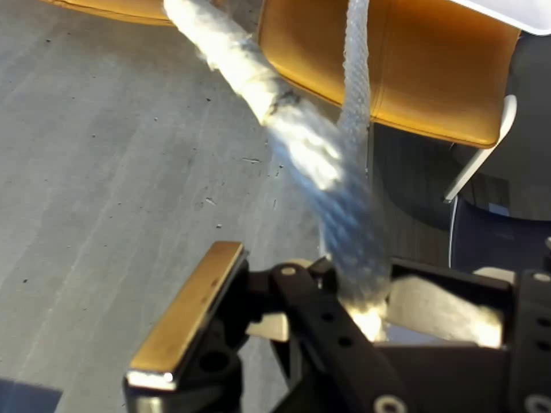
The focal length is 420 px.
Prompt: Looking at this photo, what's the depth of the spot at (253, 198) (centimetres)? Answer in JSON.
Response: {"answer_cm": 56}

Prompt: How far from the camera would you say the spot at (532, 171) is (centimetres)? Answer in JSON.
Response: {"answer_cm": 133}

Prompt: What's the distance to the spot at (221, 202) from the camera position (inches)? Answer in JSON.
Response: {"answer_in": 21}

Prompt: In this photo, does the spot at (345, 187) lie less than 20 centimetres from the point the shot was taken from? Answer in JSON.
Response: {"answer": true}

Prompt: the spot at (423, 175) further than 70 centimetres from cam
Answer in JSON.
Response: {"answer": true}

